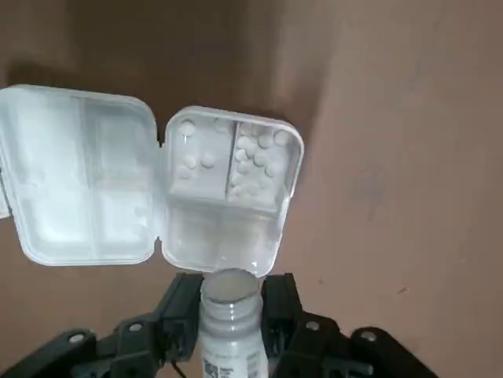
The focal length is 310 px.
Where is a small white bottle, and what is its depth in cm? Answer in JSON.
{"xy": [233, 350], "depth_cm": 11.8}
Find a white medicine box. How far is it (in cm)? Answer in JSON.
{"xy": [93, 187], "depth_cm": 17.4}
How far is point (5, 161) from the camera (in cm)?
15.0
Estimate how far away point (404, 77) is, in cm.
17.0
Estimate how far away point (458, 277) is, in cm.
26.5
